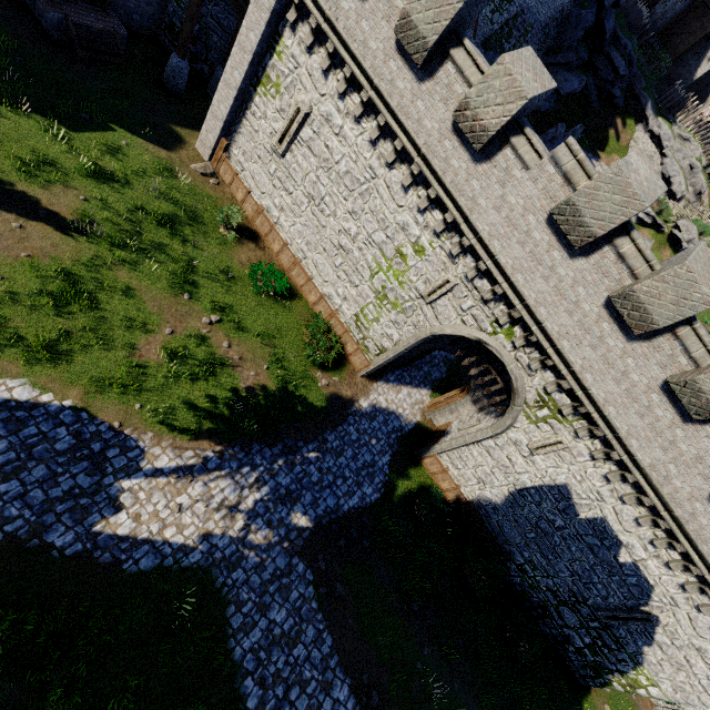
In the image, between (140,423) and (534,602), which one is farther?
(534,602)

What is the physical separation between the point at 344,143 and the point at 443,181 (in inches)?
175

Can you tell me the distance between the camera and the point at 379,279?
14953 millimetres

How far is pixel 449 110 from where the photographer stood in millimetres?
10742

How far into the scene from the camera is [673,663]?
579 inches

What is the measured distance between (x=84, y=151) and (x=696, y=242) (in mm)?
45849

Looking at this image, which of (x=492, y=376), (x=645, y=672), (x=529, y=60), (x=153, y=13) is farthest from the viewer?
(x=153, y=13)

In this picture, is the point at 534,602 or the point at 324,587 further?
the point at 534,602

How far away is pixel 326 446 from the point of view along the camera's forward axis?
14562 mm

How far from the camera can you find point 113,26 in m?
15.6

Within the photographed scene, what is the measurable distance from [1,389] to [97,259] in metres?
5.08

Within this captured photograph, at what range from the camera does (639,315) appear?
9859 millimetres

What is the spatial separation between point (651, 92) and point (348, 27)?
133 feet

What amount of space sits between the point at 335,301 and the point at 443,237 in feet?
19.3

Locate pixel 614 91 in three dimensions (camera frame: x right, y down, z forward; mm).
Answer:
(23829, -24237, 32656)

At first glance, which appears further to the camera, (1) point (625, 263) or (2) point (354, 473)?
(2) point (354, 473)

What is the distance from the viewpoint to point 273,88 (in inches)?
555

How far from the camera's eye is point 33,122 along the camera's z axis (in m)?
12.5

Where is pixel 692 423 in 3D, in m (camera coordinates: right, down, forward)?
(10.04, 2.03, 10.55)

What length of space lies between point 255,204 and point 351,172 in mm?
5453

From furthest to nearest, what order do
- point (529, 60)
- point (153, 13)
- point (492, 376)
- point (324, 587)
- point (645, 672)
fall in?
1. point (153, 13)
2. point (645, 672)
3. point (492, 376)
4. point (324, 587)
5. point (529, 60)

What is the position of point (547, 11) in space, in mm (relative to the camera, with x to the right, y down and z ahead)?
(13495, -24074, 24891)

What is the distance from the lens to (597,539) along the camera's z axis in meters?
14.3
